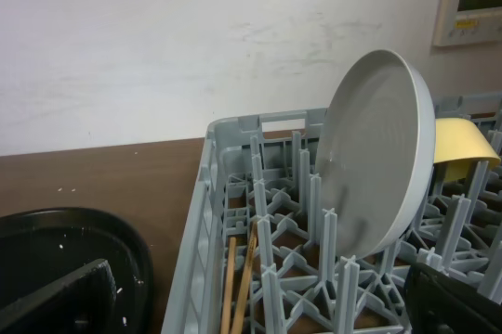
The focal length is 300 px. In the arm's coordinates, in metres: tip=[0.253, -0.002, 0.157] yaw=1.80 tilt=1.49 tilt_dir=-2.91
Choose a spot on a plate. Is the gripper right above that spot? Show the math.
Plate: pixel (376, 148)
Going straight down, the gripper lands: below the picture
Gap right in the picture: about 0.106 m
Gap up in the picture: about 0.184 m
Picture right, in the arm's axes = (cos(yaw), sin(yaw)) = (cos(1.80), sin(1.80)) = (-0.227, 0.974)
Picture up, in the arm's axes = (-sin(yaw), cos(yaw)) = (-0.974, -0.227)
Move = gap right * picture right + gap up * picture up = 0.106 * (-0.227, 0.974) + 0.184 * (-0.974, -0.227) = (-0.203, 0.061) m
Goal = tip + move = (0.253, -0.002) + (-0.203, 0.061) = (0.050, 0.059) m
Length of the move = sqrt((-0.203)^2 + 0.061^2) = 0.212 m
Lined up (within 0.02 m)? 0.212 >= 0.02, so no
